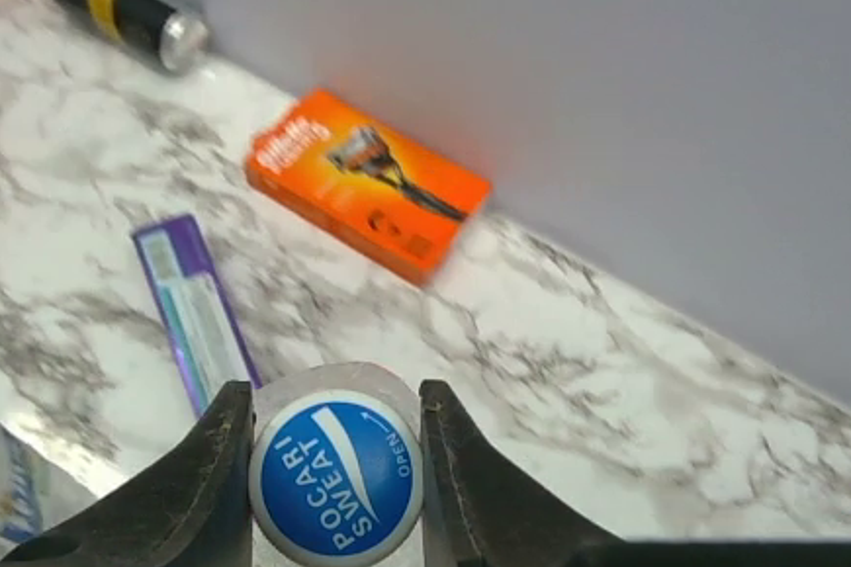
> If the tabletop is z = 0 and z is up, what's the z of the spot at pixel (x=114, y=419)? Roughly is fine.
0 cm.
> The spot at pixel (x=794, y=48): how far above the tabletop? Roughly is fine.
25 cm.
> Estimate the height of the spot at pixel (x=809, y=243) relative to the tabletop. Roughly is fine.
13 cm.
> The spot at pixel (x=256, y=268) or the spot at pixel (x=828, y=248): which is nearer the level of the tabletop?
The spot at pixel (x=256, y=268).
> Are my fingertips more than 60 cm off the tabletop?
No.
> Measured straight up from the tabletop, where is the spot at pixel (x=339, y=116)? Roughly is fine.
2 cm.
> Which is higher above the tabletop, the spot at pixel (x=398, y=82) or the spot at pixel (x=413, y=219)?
The spot at pixel (x=398, y=82).
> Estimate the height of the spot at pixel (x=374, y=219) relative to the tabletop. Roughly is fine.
2 cm.
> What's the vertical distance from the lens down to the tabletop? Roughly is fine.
52 cm.
